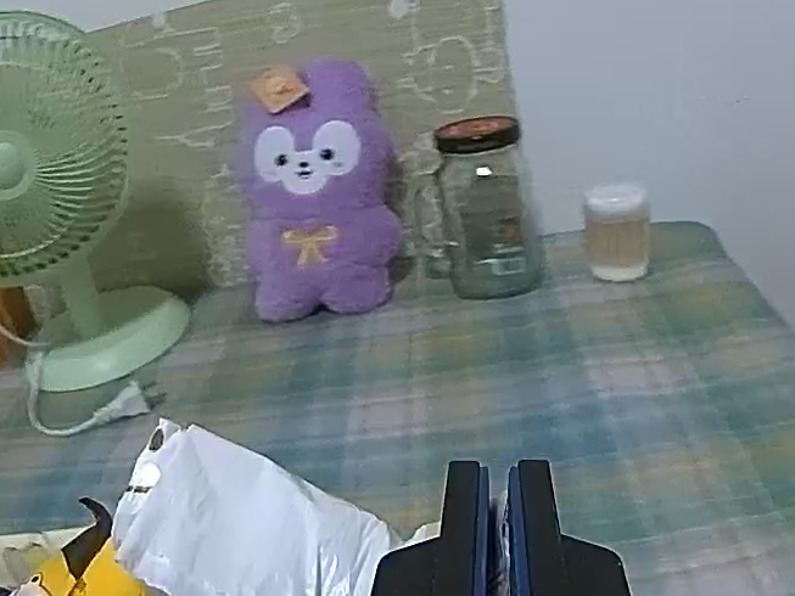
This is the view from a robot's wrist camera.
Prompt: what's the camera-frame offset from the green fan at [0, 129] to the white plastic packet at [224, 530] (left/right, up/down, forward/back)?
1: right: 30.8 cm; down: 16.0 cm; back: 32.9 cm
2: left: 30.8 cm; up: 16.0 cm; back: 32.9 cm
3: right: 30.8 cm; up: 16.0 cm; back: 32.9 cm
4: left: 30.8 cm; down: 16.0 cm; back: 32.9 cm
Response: 1

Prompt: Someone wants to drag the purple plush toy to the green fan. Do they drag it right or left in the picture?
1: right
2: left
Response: 2

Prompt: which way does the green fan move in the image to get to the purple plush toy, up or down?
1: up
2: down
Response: 2

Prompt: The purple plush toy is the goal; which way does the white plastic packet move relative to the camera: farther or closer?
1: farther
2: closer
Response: 1

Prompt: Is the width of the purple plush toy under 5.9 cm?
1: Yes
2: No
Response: 2

